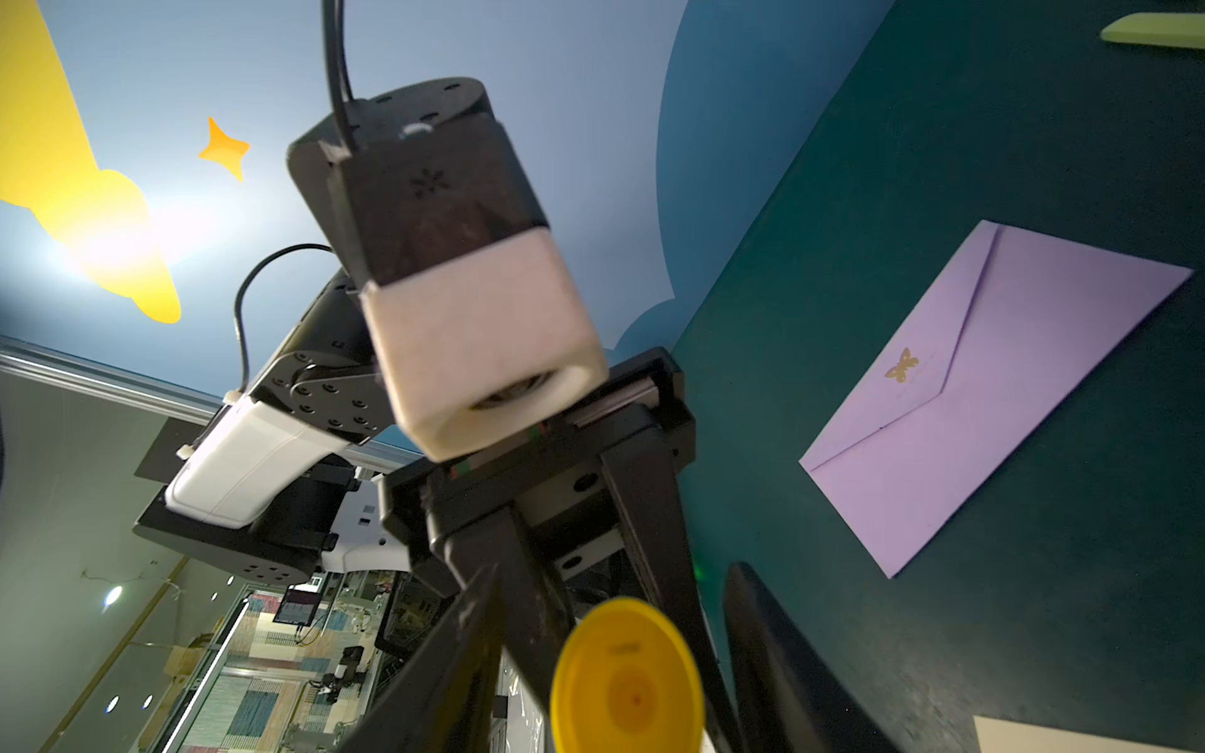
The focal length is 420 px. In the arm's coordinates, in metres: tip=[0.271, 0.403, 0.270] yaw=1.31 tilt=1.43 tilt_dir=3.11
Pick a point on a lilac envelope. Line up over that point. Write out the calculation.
Lilac envelope: pixel (1031, 304)
Spot straight below the gripper: (1126, 727)
Gap right in the picture ≈ 0.090 m, ignoring height (the point only appears left of the landing spot because of the viewpoint)
Gap up in the picture ≈ 0.180 m
Picture right, in the arm's axes = (cos(yaw), sin(yaw)) = (cos(1.31), sin(1.31)) = (0.258, 0.966)
Picture up, in the arm's axes = (-sin(yaw), cos(yaw)) = (-0.966, 0.258)
Move = gap right · picture right + gap up · picture up = 0.090 · (0.258, 0.966) + 0.180 · (-0.966, 0.258) = (-0.151, 0.133) m
Goal = tip + move = (0.271, 0.403) + (-0.151, 0.133) = (0.120, 0.536) m
Distance to move = √((-0.151)² + 0.133²) = 0.201 m
Lined up to begin with (within 0.02 m)? 0.201 ≥ 0.02, so no
